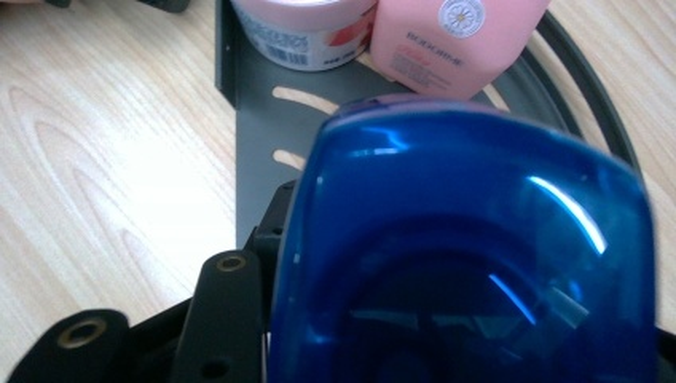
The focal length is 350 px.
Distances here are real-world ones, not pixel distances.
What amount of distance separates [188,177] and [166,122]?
0.039 meters

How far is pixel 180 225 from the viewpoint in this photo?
0.211 metres

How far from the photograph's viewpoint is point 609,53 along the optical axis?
22.9 centimetres

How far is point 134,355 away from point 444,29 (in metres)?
0.152

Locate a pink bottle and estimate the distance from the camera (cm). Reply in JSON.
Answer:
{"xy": [453, 42], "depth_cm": 14.9}

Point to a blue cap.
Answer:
(469, 246)

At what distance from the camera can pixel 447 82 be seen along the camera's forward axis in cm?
18.3

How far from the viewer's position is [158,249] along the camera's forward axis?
0.210 metres

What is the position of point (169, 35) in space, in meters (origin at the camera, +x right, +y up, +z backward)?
(-0.108, 0.100, -0.223)

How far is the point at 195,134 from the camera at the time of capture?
217 millimetres

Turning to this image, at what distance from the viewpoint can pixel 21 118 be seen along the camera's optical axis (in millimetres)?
216

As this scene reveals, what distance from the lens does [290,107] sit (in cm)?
21.9

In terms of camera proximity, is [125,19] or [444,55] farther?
[125,19]

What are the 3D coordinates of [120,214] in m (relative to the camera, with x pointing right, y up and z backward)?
(-0.133, -0.015, -0.211)

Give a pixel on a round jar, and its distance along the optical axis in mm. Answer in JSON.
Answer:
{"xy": [298, 32], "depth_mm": 173}

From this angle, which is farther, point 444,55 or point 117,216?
point 117,216

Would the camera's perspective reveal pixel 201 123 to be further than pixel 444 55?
Yes

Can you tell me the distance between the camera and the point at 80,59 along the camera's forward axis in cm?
22.0

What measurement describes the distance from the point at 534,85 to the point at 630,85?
2.64 inches

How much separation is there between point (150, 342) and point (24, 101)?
237 mm
